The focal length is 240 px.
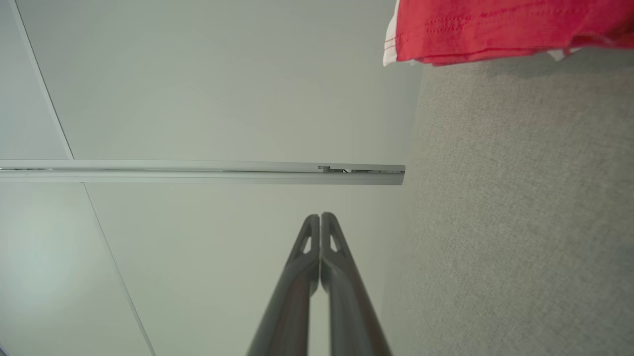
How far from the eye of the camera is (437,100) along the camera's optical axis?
300 mm

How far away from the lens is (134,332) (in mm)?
980

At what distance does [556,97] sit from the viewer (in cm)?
13.8

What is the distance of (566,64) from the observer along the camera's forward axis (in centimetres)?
13.1

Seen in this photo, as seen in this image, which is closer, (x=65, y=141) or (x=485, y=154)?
(x=485, y=154)

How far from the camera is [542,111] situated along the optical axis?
0.482ft

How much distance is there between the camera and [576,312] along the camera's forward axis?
123 millimetres

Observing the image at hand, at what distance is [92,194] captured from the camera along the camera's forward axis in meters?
0.752

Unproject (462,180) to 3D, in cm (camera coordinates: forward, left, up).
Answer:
(22.9, -13.6, 1.7)

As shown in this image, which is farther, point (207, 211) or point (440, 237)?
point (207, 211)

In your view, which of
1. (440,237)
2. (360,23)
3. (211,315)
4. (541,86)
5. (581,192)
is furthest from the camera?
(211,315)

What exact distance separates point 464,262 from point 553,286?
82 mm

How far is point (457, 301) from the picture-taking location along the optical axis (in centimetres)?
22.6

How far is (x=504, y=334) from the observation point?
0.169 metres

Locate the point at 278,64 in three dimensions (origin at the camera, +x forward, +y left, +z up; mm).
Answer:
(616, 99, 339)

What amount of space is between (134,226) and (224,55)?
61.5 centimetres

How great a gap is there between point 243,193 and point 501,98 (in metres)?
0.684

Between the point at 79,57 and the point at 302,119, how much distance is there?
0.600m

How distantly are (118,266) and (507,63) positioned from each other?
1.149 meters

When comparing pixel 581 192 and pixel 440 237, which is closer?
pixel 581 192

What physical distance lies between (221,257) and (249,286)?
155 mm

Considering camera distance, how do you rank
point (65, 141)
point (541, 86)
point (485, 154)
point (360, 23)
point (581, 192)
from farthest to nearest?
point (65, 141)
point (360, 23)
point (485, 154)
point (541, 86)
point (581, 192)

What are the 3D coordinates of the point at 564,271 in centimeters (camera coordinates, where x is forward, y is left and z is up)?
(13.0, -13.7, -4.1)
